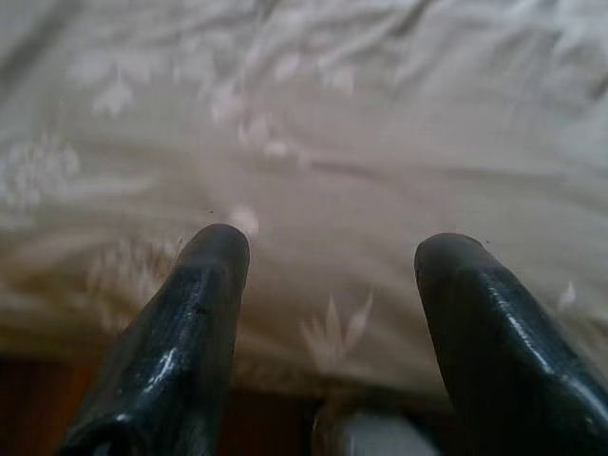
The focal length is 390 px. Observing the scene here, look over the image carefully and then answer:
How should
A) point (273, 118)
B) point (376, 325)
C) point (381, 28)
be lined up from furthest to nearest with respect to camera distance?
point (381, 28) → point (273, 118) → point (376, 325)

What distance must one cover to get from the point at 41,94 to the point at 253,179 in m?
0.17

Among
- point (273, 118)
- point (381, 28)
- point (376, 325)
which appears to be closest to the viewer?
point (376, 325)

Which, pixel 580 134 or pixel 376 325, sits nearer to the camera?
pixel 376 325

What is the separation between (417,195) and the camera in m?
0.28

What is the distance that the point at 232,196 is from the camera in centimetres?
26.9

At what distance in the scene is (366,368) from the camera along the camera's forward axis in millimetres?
264

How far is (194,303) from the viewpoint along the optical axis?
0.06m

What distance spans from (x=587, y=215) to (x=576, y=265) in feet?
0.14

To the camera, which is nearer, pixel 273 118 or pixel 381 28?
pixel 273 118

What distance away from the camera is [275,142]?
0.28 metres

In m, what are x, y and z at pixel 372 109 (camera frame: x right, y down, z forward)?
(0.054, -0.093, 0.301)

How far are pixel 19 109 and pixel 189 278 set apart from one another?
0.30m

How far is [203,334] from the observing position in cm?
6.0

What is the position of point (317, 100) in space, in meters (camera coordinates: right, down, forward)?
(0.010, -0.101, 0.301)

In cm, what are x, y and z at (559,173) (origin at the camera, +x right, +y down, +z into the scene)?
(19.7, -4.2, 29.1)

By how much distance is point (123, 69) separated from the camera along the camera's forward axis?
299 millimetres

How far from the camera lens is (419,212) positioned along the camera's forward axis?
0.27 metres

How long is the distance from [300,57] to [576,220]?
247mm

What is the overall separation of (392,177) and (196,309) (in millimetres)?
239

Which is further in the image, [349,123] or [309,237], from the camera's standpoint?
[349,123]

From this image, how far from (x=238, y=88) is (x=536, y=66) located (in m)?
0.26

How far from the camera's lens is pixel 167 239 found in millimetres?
258
